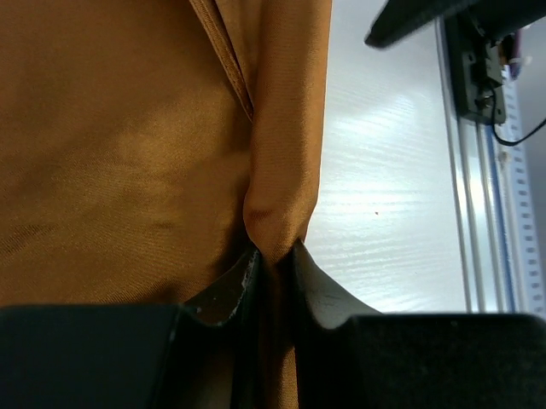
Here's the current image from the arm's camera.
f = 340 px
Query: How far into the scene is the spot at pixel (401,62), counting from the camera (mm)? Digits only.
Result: 242
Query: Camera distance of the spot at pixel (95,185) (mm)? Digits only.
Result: 121
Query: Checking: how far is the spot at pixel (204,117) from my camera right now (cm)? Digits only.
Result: 14.6
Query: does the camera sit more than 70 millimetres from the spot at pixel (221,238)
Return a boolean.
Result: true
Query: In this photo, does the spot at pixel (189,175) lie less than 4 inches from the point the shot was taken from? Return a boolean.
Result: false
